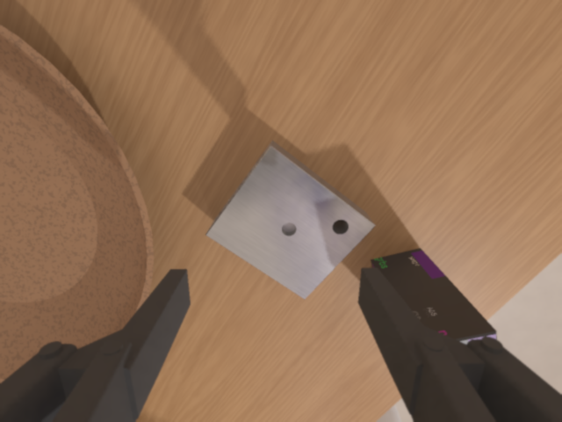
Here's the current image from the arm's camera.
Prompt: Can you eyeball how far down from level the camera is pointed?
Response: Roughly 69°.

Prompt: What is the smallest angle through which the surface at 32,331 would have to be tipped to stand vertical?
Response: Roughly 61°.

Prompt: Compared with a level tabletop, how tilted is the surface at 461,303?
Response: Roughly 90°.

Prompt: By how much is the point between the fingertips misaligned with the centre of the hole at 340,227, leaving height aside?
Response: Roughly 0.036 m.

